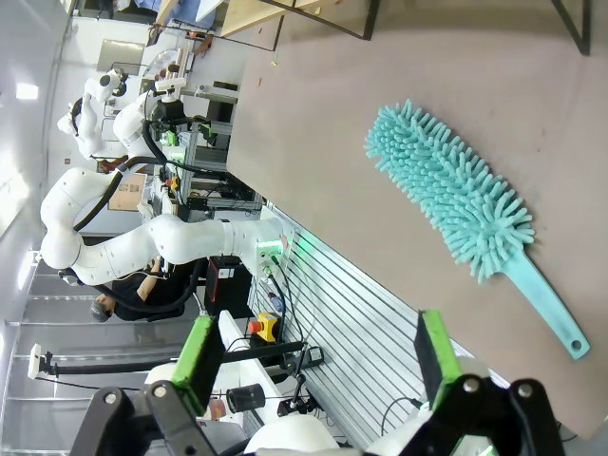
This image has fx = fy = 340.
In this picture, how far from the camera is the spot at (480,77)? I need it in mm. About 378 mm.
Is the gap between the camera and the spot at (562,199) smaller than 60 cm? Yep.
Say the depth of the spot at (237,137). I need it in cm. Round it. About 107 cm.
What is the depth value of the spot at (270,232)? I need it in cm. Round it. About 106 cm.
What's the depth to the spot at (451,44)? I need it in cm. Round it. About 41 cm.
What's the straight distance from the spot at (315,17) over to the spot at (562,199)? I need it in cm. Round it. About 46 cm.
